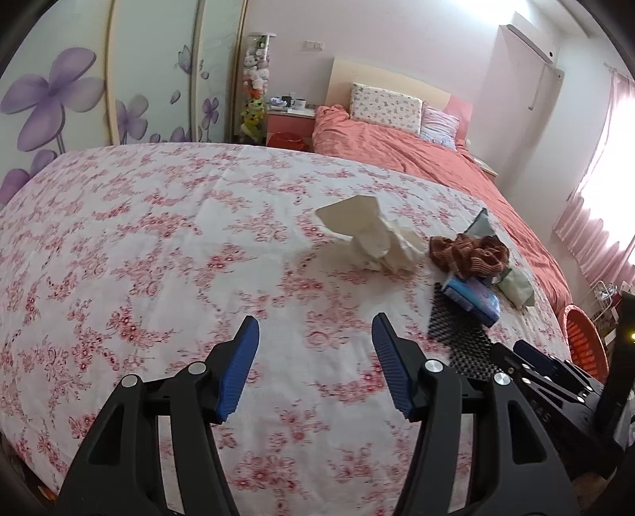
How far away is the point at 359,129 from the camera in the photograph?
1.60 metres

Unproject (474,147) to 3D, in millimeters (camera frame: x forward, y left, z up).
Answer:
(2188, -1836, 1293)

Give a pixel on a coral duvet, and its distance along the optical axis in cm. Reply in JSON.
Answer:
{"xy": [417, 159], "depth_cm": 141.6}

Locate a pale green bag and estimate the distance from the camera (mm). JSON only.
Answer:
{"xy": [516, 288], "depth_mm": 250}

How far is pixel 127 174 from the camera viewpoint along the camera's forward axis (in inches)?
11.90

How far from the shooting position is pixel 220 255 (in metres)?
0.23

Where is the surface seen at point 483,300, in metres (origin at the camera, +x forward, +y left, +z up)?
(0.208, -0.173, -0.043)

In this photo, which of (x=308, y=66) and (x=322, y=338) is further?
(x=308, y=66)

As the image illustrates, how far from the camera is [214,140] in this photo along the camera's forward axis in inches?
70.54

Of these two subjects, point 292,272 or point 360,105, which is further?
point 360,105

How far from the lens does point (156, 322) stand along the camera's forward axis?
16.2 centimetres

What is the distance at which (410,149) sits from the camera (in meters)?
1.54

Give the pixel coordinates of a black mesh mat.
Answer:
(460, 337)

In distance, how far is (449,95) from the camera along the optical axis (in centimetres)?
177.0

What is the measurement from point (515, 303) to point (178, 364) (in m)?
0.38

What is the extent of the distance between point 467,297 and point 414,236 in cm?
8.7

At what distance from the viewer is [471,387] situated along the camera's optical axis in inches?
2.52

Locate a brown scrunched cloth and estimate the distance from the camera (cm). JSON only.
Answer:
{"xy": [470, 250], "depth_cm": 22.4}

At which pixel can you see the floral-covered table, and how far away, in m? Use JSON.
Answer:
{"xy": [139, 246], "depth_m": 0.210}

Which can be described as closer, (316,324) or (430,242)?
(316,324)

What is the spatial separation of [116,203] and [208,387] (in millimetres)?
325

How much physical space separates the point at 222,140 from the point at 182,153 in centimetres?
194.3

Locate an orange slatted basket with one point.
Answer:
[587,349]
